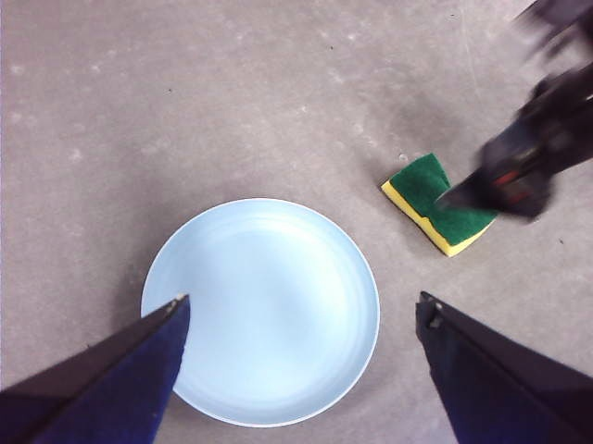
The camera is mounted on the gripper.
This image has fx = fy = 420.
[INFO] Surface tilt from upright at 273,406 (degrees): 58 degrees
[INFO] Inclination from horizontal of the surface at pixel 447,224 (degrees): 39 degrees
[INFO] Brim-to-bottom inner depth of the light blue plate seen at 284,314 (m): 0.020 meters
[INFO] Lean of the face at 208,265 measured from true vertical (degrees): 85 degrees
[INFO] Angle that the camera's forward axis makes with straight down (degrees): 31 degrees
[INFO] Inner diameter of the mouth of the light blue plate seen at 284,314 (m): 0.190 meters
